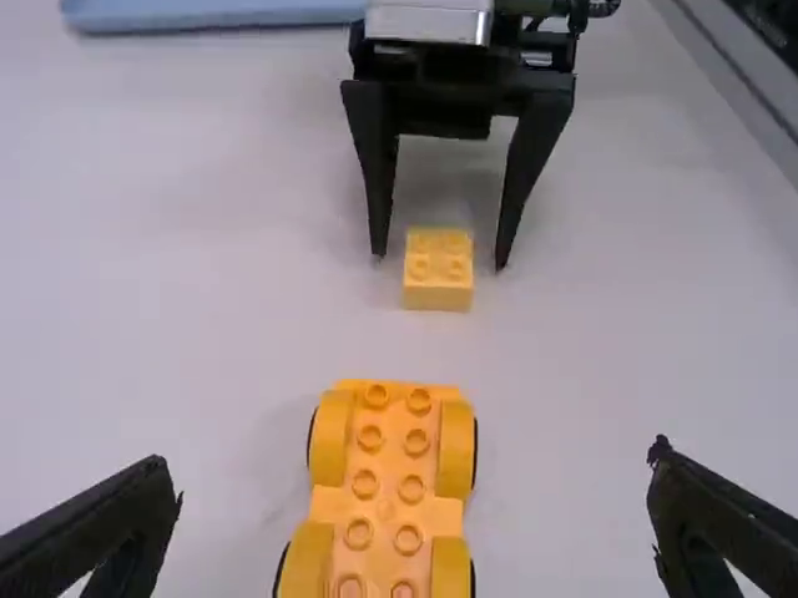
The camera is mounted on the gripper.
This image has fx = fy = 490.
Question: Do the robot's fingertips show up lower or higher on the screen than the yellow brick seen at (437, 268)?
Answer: lower

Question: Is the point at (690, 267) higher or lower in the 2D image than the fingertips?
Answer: higher

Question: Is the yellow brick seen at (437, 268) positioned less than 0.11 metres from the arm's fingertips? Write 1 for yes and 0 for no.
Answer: 0

